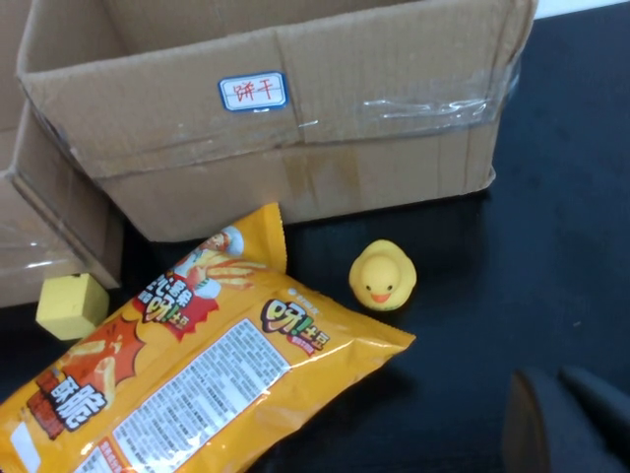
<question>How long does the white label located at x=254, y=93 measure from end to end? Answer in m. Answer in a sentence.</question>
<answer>End to end, the white label located at x=254, y=93 spans about 0.037 metres.</answer>
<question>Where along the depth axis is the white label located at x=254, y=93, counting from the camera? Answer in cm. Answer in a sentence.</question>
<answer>From where the picture was taken, the white label located at x=254, y=93 is about 34.9 centimetres away.</answer>
